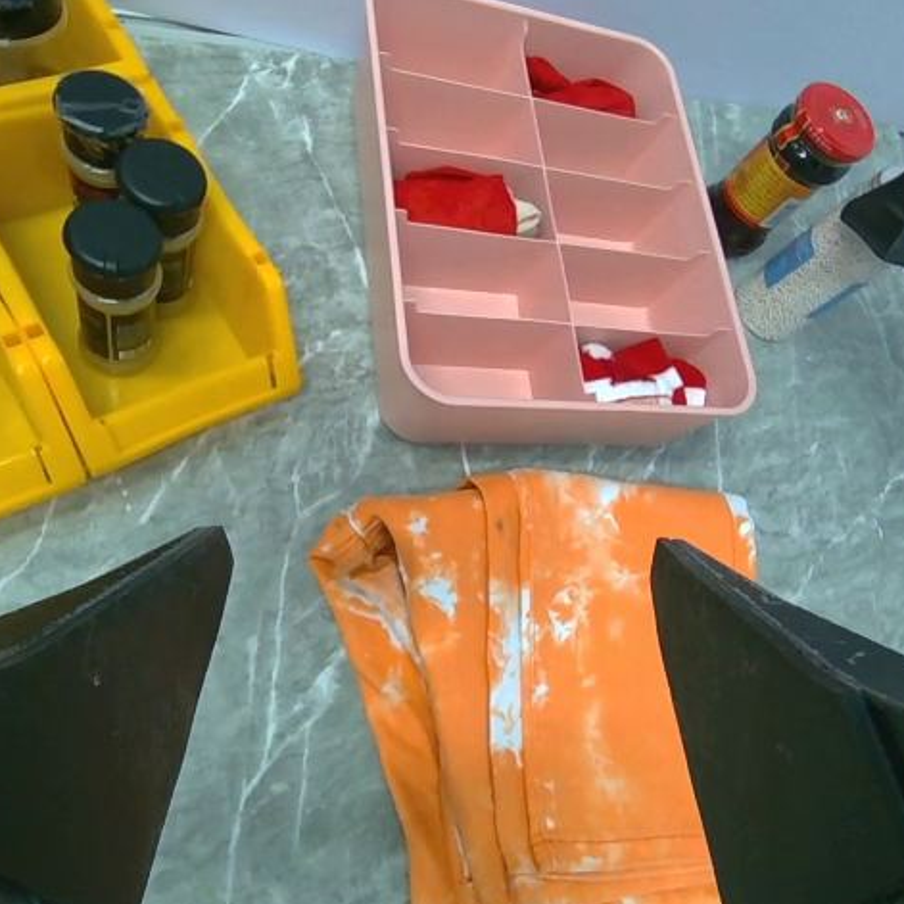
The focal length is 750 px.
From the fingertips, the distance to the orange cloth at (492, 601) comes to 264 millimetres.
